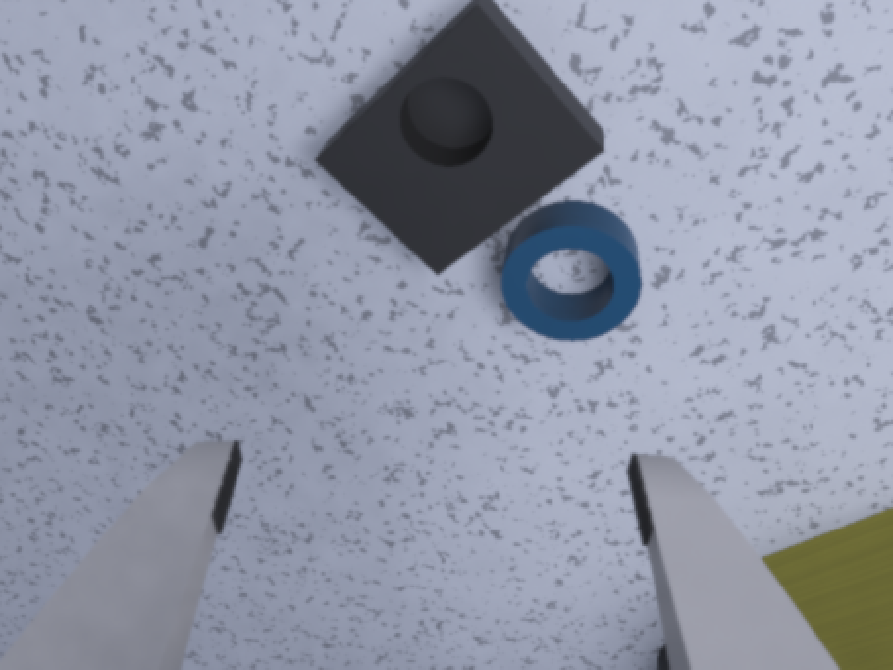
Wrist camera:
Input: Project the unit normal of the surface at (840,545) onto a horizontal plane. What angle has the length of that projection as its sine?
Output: around 90 deg
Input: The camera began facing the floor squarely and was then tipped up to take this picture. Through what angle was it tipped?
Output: around 39 deg
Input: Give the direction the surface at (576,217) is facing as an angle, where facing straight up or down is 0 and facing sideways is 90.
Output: around 89 deg
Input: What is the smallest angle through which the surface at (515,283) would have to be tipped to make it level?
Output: around 0 deg
